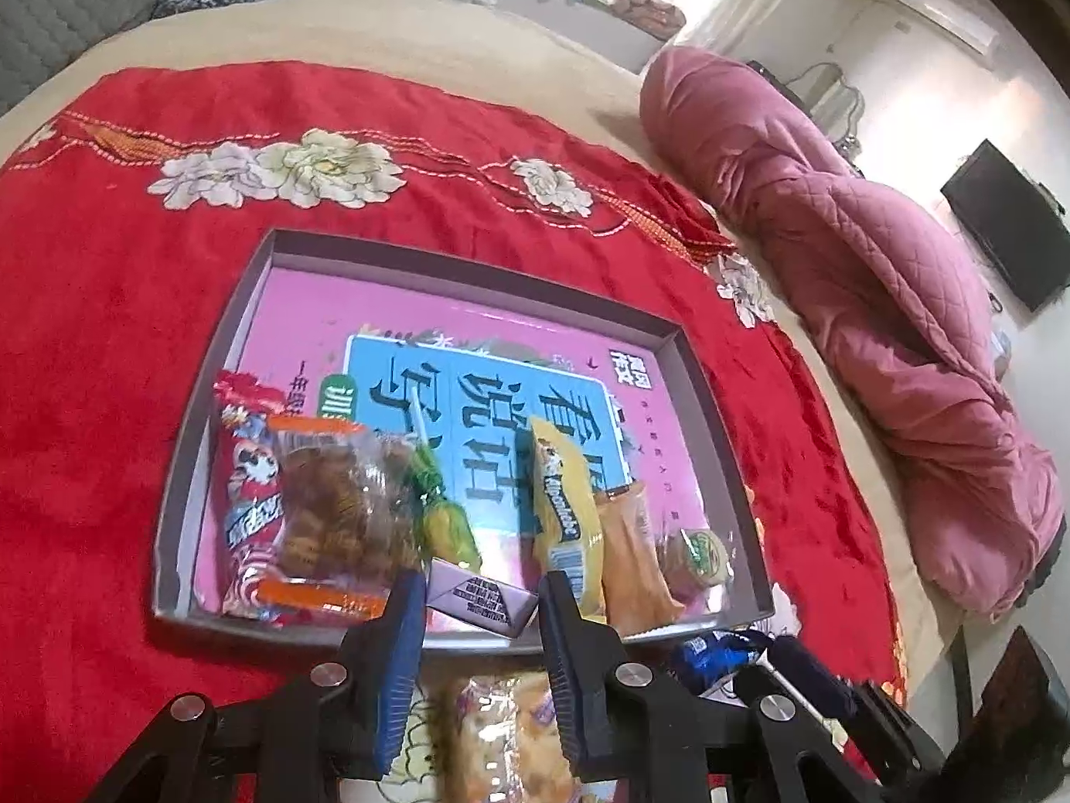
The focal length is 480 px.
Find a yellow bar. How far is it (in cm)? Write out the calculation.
Location: (563, 520)
Endpoints: (536, 520), (599, 518)
Size in pixels = √((599 - 536)² + (520 - 518)²) = 63 px
Physical size ≈ 2.9 cm
Depth = focal length · physical size / size in pixels = 480 · 2.9 / 63 = 22.1 cm
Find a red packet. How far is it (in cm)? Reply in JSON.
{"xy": [246, 504], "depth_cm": 16.7}
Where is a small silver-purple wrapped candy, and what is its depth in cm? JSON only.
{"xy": [478, 599], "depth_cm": 12.5}
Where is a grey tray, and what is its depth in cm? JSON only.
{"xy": [721, 473], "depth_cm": 28.5}
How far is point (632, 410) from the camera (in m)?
0.310
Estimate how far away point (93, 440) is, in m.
0.168
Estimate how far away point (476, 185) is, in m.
0.370
